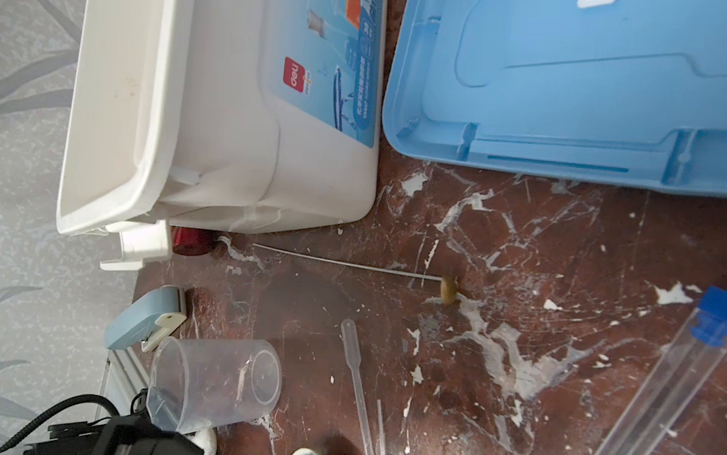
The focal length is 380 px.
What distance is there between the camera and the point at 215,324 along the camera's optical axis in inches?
17.65

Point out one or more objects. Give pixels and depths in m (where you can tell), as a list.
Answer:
- pipette (358,382): 0.283 m
- beaker (213,382)

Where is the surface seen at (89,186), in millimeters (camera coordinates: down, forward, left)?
(-33, 322, 237)

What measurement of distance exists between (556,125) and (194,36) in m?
0.19

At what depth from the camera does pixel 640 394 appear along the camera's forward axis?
0.18m

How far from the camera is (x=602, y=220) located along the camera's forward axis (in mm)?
200

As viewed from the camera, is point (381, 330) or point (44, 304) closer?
point (381, 330)

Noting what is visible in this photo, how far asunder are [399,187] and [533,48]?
0.12m

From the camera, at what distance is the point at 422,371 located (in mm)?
253

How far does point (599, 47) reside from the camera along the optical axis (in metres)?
0.21

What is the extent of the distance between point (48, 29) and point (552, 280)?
75.5 cm

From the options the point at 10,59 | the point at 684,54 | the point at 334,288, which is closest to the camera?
the point at 684,54

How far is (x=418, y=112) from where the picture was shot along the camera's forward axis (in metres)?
0.28

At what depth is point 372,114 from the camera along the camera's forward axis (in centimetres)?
29.5

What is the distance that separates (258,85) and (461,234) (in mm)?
147

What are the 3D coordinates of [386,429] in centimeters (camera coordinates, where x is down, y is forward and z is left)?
(13.4, 26.4, -1.6)

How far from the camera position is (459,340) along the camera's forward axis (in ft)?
0.79

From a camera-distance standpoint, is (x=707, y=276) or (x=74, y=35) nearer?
(x=707, y=276)
